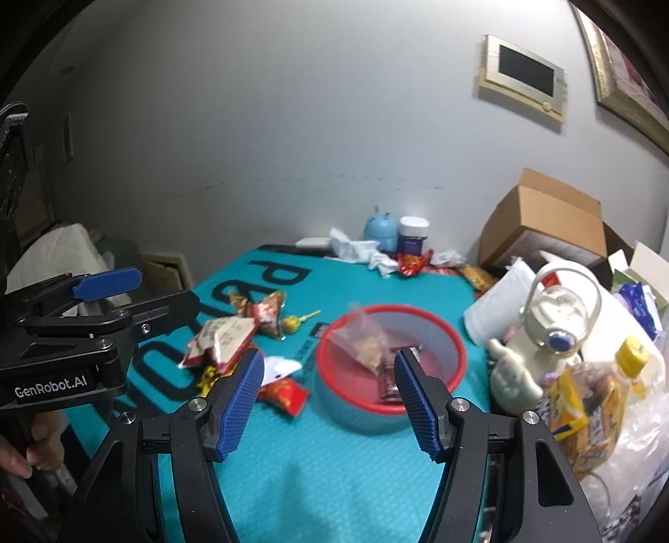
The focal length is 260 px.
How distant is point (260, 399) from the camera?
29.9 centimetres

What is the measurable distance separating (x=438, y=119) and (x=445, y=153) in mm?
85

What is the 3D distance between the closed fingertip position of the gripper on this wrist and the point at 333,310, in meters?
0.326

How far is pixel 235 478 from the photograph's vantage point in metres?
0.204

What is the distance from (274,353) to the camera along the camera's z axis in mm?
370

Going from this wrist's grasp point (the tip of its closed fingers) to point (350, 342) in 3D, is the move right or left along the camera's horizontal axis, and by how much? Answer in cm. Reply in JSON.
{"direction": "right", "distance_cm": 2.4}

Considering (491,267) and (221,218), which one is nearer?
(491,267)

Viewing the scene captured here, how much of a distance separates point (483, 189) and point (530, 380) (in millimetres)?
478

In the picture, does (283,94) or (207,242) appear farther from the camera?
(207,242)

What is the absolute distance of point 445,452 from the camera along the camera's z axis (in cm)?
5.9

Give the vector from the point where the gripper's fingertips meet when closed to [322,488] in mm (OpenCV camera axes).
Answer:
(-8, 168, 70)

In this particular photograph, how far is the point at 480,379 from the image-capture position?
289 millimetres

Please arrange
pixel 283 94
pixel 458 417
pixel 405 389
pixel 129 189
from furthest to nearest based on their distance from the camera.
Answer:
pixel 129 189 → pixel 283 94 → pixel 405 389 → pixel 458 417

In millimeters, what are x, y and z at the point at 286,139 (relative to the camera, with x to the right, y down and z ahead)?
(-115, -387, 601)

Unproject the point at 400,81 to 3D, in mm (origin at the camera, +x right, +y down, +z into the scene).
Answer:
(164, -469, 438)

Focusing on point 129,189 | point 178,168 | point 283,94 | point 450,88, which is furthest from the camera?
point 129,189

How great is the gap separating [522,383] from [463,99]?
575 millimetres

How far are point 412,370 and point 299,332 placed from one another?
12.85 inches

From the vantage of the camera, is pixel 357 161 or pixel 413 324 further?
pixel 357 161

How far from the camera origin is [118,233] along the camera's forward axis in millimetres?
1095

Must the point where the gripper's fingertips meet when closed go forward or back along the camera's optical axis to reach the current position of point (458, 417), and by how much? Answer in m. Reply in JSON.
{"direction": "back", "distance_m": 0.062}

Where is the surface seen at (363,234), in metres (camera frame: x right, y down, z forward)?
(0.089, -0.135, 0.666)

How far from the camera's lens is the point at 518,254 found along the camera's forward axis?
1.360 ft

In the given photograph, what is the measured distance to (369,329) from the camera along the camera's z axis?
31.2 cm

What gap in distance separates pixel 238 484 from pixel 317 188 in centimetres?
64.7

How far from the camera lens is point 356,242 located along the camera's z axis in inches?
23.36

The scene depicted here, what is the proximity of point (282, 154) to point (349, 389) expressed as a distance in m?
0.602
